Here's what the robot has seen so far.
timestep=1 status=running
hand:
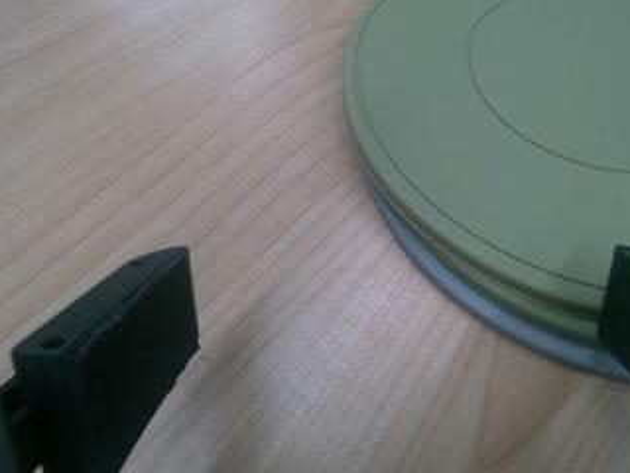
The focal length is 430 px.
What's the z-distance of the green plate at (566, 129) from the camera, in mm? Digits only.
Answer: 103
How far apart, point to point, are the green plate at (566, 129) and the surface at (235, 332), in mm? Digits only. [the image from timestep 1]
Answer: 100
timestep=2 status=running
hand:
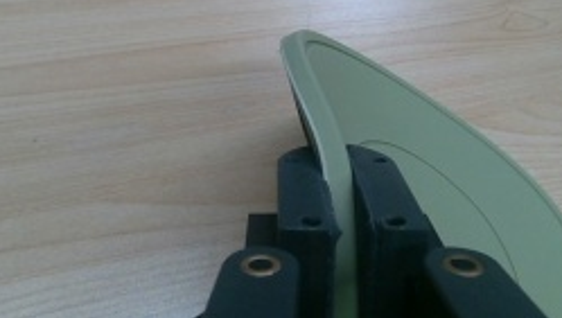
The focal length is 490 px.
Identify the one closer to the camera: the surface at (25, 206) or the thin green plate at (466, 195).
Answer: surface at (25, 206)
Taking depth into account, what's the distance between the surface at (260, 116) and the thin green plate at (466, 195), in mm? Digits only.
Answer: 87
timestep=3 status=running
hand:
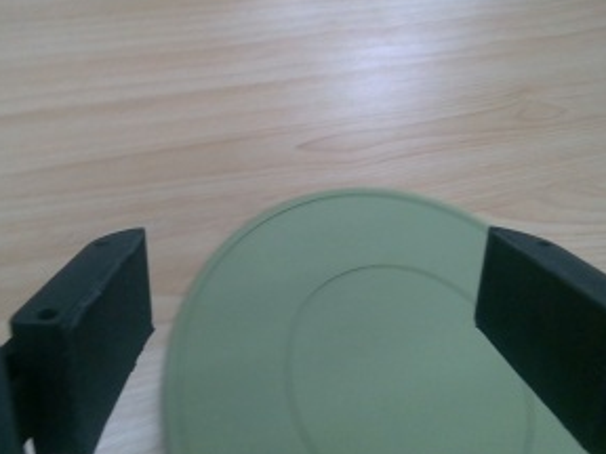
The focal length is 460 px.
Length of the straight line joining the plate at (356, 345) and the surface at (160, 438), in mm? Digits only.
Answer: 73
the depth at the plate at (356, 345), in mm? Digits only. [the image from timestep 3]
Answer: 167
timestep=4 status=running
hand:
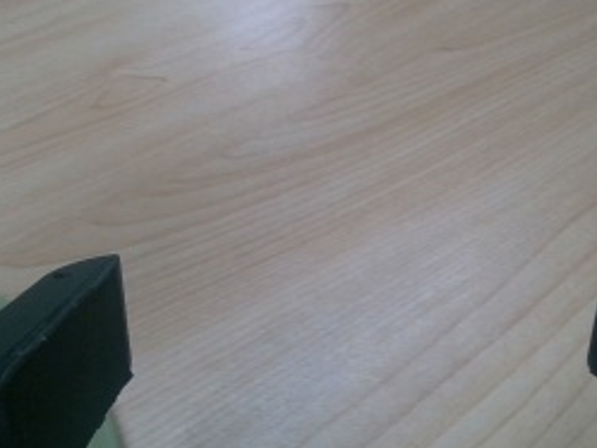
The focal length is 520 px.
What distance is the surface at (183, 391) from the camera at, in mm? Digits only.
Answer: 151
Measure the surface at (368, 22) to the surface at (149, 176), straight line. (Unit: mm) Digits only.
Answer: 131
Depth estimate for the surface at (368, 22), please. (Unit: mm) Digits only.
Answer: 251
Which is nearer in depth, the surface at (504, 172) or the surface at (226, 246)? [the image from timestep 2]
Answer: surface at (226, 246)
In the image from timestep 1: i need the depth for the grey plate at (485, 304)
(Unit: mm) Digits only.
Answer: 105
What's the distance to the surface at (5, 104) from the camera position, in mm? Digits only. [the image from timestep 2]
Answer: 181
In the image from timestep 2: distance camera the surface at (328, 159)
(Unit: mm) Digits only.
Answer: 103
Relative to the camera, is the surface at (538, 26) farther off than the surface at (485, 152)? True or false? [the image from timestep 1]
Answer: True.
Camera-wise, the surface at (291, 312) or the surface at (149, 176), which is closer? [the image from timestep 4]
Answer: surface at (291, 312)
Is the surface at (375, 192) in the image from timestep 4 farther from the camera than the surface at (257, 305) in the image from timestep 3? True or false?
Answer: True.
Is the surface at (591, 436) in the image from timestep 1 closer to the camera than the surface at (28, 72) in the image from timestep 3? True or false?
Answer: True.
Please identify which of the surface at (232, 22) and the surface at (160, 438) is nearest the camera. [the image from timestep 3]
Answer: surface at (160, 438)
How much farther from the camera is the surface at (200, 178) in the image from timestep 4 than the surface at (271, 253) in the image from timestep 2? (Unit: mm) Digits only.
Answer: 118
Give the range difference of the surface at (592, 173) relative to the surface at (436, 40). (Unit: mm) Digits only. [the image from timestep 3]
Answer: -45
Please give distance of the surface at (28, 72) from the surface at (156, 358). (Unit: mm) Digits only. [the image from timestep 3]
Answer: 161
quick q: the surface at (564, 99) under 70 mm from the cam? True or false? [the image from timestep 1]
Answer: False.
